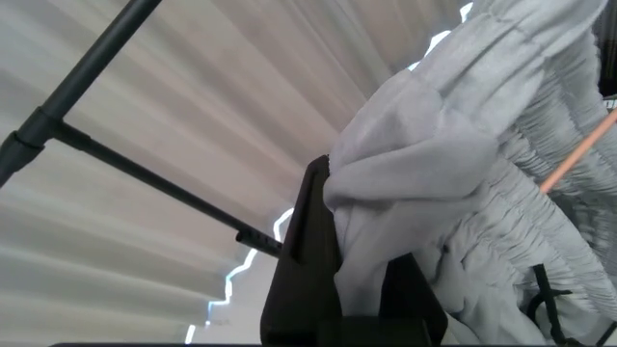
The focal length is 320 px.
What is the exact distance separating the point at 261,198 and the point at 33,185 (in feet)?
2.768

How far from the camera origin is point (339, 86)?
4.563ft

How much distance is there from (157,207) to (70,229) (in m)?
0.292

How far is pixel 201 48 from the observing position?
3.460ft

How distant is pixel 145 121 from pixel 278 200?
2.339 feet

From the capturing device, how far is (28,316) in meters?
1.131

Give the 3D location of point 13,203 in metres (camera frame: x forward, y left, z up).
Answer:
(0.982, 0.924, -0.090)

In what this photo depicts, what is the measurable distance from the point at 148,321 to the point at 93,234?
521mm

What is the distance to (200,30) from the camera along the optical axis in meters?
1.022

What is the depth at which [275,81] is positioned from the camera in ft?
4.093

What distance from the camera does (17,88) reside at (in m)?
0.869

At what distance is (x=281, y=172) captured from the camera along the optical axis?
4.915 feet

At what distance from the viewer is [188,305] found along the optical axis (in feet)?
4.933

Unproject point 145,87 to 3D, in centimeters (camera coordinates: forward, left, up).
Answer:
(102.7, 53.0, 29.2)

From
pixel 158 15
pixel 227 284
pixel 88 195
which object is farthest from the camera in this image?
pixel 227 284

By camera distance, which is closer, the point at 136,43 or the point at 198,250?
the point at 136,43

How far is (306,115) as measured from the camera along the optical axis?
55.00 inches

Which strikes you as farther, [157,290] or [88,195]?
[157,290]

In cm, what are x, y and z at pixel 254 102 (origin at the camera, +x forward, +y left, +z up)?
(125.3, 20.2, 29.1)

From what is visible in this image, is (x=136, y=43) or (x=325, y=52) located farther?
(x=325, y=52)

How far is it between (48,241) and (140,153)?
43.0 cm

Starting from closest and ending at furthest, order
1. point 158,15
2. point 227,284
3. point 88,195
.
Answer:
point 158,15 < point 88,195 < point 227,284

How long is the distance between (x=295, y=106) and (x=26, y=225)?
1.047 meters
